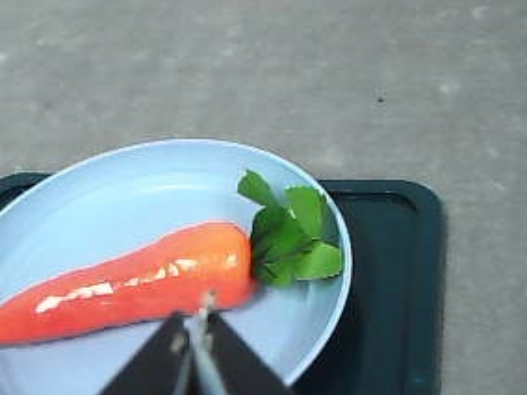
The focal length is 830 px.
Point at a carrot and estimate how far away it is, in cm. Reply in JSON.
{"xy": [114, 288], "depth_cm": 38.4}
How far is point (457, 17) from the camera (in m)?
0.56
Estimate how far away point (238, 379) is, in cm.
10.3
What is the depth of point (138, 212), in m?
0.46
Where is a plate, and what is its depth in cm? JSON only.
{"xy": [51, 219], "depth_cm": 45.4}
